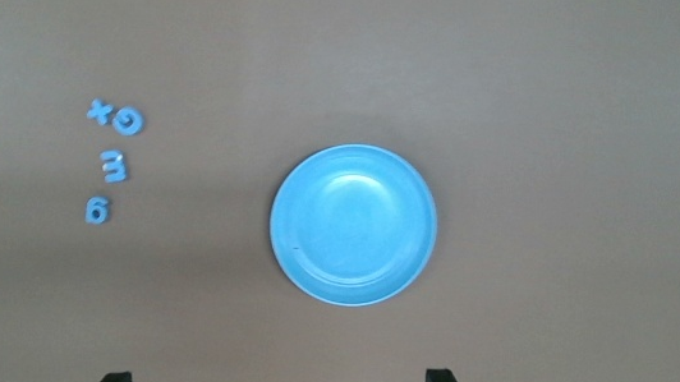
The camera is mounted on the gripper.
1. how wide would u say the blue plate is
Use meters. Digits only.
0.199
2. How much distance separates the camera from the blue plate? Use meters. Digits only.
0.612
